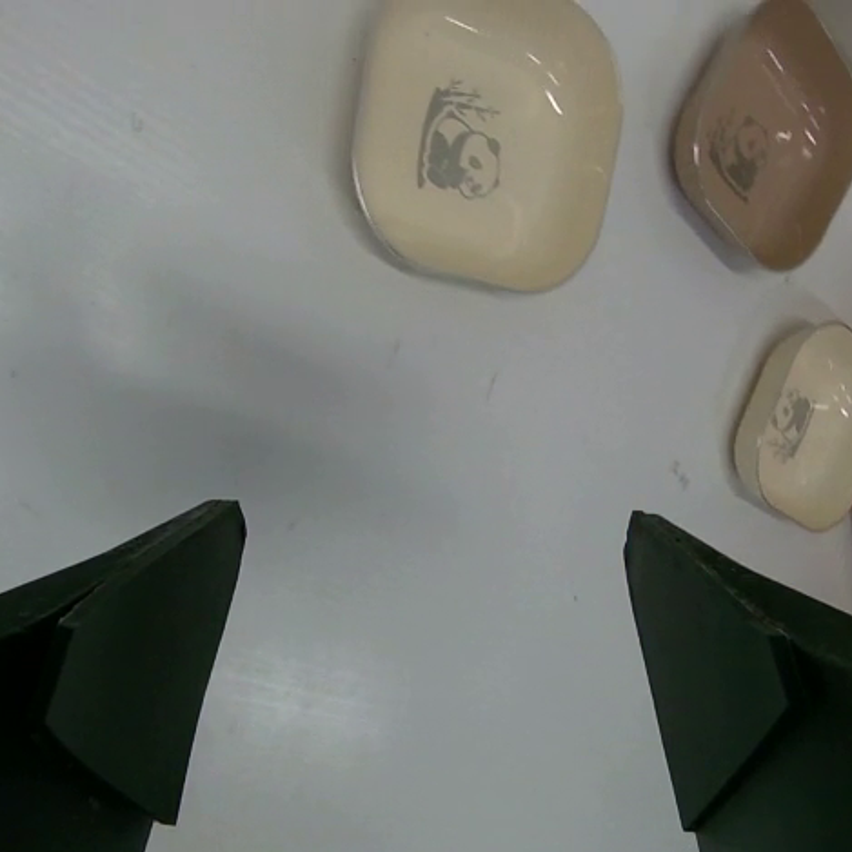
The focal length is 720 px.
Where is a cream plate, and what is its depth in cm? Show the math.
Pixel: (487, 113)
Opposite edges: (359, 115), (615, 157)
Size in pixels = √((615 - 359)² + (157 - 115)²) = 259 px
True size ≈ 13.7 cm
Distance from the camera = focal length · true size / size in pixels = 720 · 13.7 / 259 = 38.1 cm
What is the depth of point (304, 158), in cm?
33.1
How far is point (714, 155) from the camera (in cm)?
45.8
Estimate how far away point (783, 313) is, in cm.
52.4
